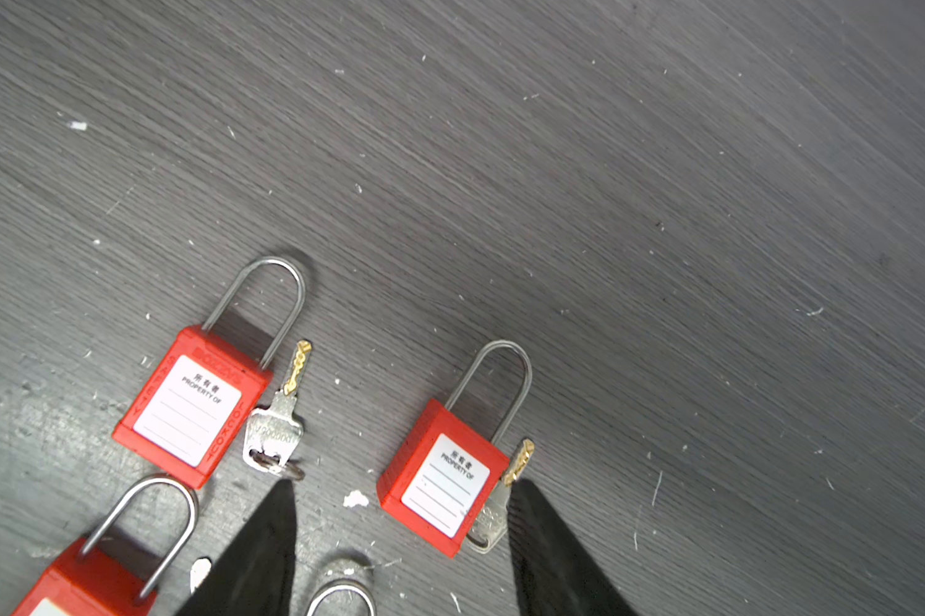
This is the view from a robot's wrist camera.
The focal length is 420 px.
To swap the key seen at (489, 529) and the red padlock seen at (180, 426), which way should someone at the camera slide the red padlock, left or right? right
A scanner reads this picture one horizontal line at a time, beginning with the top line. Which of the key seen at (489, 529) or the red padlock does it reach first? the red padlock
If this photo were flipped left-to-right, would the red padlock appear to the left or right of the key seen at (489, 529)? right
